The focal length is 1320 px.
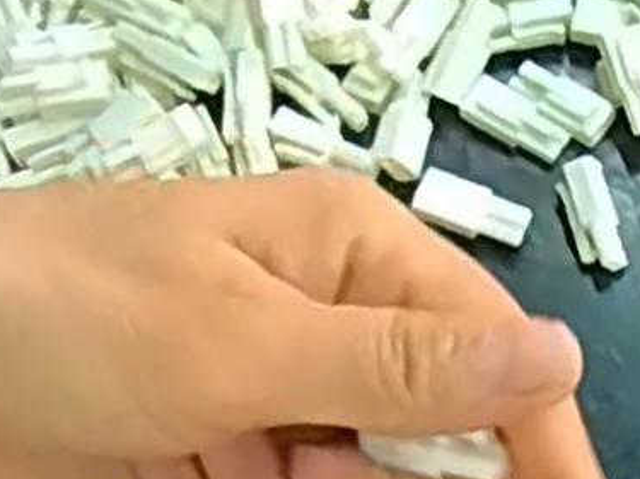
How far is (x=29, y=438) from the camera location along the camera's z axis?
0.725ft

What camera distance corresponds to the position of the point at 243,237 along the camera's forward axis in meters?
0.218

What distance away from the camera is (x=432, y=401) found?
0.683ft

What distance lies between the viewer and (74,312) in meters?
0.210

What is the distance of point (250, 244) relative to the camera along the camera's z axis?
0.218 meters

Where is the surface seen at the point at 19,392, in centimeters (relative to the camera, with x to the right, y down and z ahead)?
(-4.4, 2.3, 21.4)

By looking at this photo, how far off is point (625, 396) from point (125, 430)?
4.43 inches

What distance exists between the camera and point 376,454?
0.229m

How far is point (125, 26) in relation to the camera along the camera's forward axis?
31.1 centimetres

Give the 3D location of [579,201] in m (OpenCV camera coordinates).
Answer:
(0.057, -0.008, 0.286)

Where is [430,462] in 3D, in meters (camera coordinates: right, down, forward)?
(0.019, 0.038, 0.227)

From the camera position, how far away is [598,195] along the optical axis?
286 millimetres

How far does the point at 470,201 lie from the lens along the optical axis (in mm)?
291
